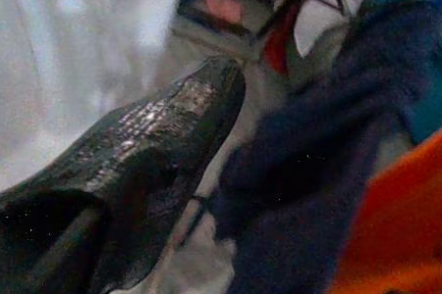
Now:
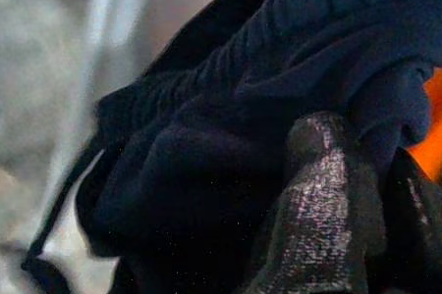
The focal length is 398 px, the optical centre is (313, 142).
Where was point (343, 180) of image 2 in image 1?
moved
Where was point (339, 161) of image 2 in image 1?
moved
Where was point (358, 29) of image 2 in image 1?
moved
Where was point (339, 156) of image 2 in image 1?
moved
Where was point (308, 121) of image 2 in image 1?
moved
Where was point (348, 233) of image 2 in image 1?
moved
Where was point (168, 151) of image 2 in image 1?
moved
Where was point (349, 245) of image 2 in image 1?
moved
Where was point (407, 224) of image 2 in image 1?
on the gripper
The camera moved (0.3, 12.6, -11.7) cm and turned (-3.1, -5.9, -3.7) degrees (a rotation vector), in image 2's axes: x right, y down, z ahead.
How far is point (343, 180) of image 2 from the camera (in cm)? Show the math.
Match in image 1: it moved, so can't triangulate
Depth ≈ 6.4 cm
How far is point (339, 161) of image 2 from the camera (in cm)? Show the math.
Match in image 1: it moved, so can't triangulate
Depth ≈ 6.7 cm
